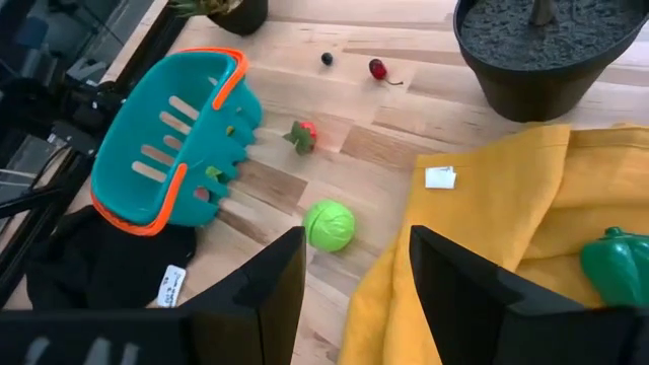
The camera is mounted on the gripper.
> What distance is the yellow cloth at column 553, row 184 from the camera at? (in cm) No need to be exact.
approximately 24 centimeters
> What does the green ball at column 330, row 221 measure across? (in cm) No need to be exact.
approximately 5 centimeters
> Tell me how far it is between the green ball at column 330, row 221 and the green pepper at column 616, row 254. (in cm) No need to be exact.
approximately 21 centimeters
